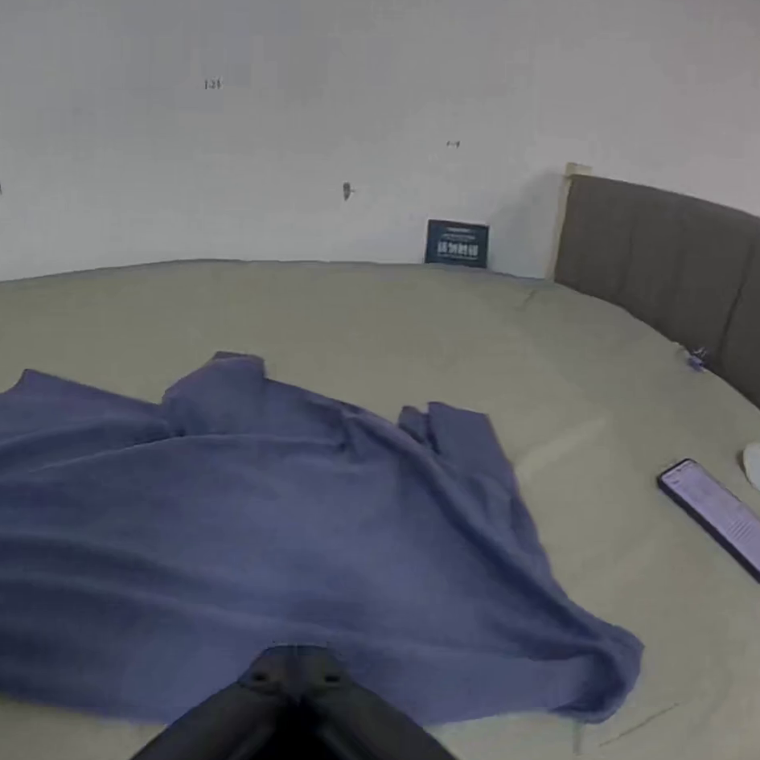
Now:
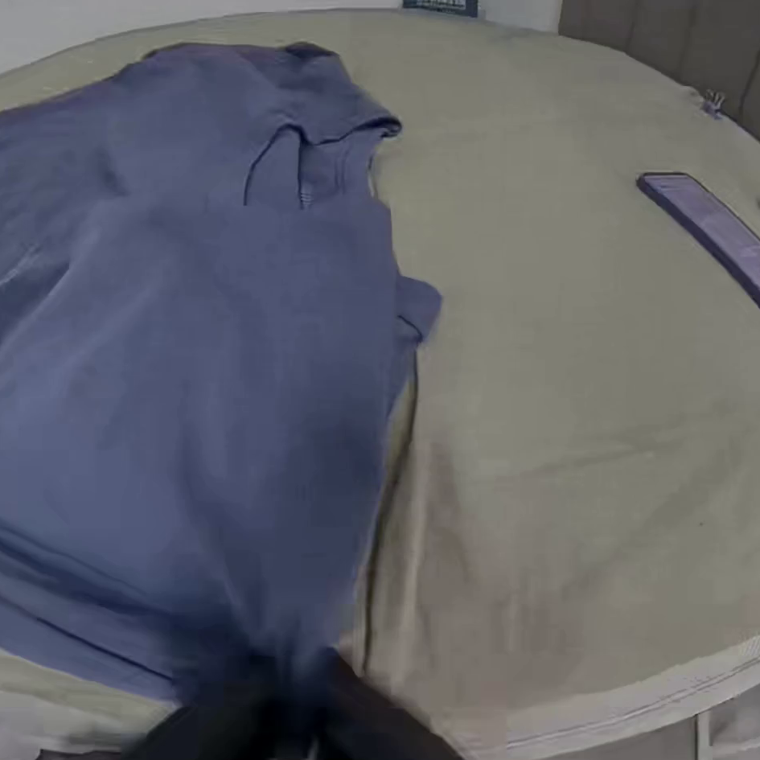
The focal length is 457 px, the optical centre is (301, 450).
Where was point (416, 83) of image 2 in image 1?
[496, 401]
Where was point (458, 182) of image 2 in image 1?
[556, 524]
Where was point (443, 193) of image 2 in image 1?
[551, 537]
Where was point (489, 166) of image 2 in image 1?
[570, 502]
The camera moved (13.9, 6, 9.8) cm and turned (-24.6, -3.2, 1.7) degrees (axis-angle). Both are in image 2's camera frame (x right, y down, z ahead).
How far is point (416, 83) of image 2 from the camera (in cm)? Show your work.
Match in image 1: (496, 401)
Lens distortion: too large to triangulate
Depth by eye ≈ 30.0 cm
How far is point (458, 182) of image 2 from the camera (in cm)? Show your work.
Match in image 1: (556, 524)
Lens distortion: too large to triangulate
Depth by eye ≈ 21.5 cm
